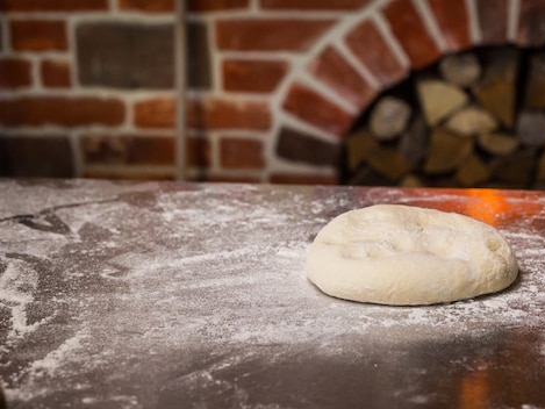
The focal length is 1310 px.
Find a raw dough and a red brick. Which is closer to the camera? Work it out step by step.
Raw dough: pixel (408, 256), depth ≈ 134.7 cm
Red brick: pixel (203, 114), depth ≈ 220.4 cm
Depths: 134.7 < 220.4
Closer to the camera: raw dough
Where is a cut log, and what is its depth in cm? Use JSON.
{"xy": [499, 85], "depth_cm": 215.8}
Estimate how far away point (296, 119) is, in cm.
217.7
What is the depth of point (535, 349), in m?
1.25
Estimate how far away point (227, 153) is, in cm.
221.6
